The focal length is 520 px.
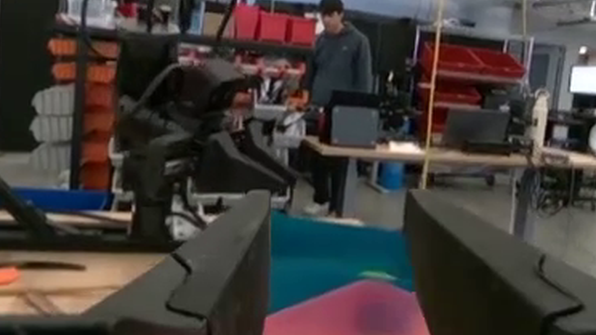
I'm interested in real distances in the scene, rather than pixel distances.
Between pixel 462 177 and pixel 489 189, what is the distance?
372 mm

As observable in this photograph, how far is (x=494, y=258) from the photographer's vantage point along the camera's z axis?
0.07m

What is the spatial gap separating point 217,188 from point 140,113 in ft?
0.39

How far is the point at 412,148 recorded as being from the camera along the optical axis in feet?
8.27

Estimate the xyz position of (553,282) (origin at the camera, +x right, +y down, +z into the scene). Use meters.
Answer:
(0.032, 0.015, 0.068)

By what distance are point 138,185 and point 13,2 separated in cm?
358.3

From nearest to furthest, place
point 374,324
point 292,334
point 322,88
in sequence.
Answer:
point 292,334 → point 374,324 → point 322,88

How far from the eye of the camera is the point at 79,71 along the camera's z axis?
8.050ft

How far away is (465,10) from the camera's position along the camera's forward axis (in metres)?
5.17

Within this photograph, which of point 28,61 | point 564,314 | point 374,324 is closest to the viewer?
point 564,314

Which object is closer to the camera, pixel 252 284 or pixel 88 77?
pixel 252 284

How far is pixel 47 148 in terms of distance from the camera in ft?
8.47

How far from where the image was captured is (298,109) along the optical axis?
92.56 inches

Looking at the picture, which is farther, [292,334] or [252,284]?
[292,334]

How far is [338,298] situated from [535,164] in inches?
94.81

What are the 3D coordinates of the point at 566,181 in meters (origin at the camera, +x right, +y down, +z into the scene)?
(1.961, 0.100, 3.843)

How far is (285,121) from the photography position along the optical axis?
7.697ft

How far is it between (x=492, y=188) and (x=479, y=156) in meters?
2.93

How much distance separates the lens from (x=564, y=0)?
512.5 cm

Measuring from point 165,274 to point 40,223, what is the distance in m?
0.71

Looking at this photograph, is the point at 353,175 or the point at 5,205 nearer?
the point at 5,205

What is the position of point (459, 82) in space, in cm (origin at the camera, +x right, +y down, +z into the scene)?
(125.6, -66.7, 403.4)

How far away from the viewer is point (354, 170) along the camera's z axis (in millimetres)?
2748
